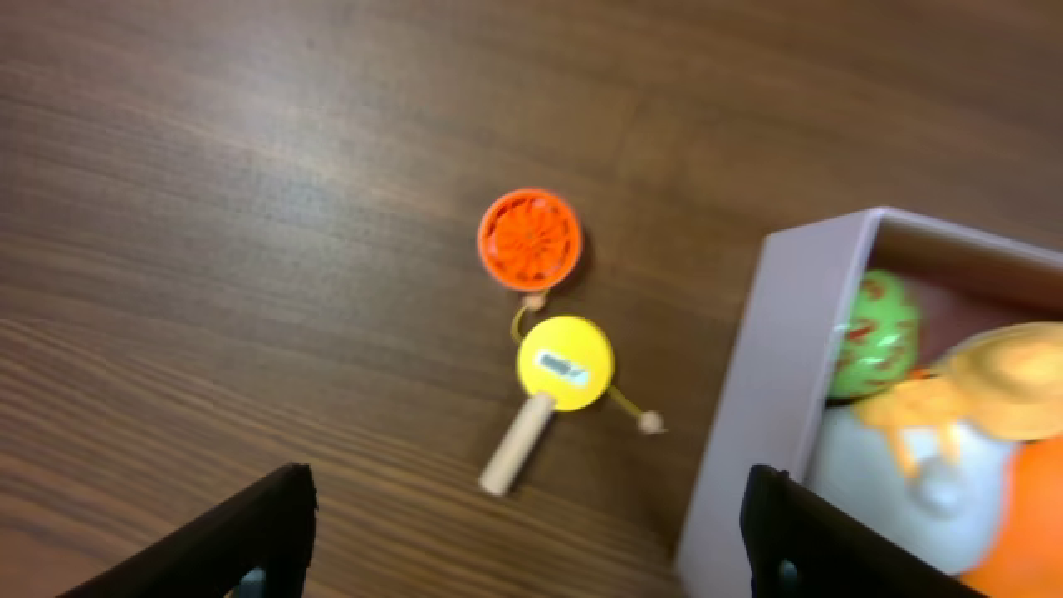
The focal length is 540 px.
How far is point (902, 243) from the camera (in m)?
0.236
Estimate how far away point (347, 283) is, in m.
0.295
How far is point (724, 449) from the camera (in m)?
0.274
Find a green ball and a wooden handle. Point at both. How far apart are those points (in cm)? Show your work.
Green ball: pixel (881, 346), depth ≈ 23.4 cm
Wooden handle: pixel (529, 422), depth ≈ 28.1 cm
Difference across the image ≈ 16.0 cm
Depth difference = 28.1 − 23.4 = 4.7 cm
Total distance = √(difference across the image² + depth difference²) = √(16.0² + 4.7²) = 16.7 cm
